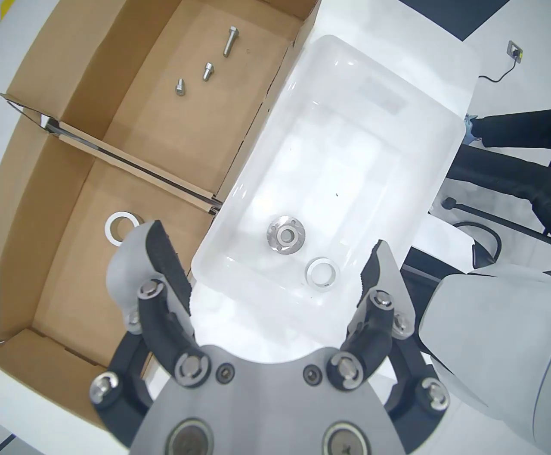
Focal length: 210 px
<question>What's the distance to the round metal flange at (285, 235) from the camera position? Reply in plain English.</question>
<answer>Maybe 297 mm.</answer>
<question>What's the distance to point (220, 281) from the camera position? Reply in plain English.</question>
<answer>Maybe 240 mm.</answer>
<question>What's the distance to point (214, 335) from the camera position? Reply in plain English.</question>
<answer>Maybe 306 mm.</answer>
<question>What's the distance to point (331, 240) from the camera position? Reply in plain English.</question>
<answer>Maybe 311 mm.</answer>
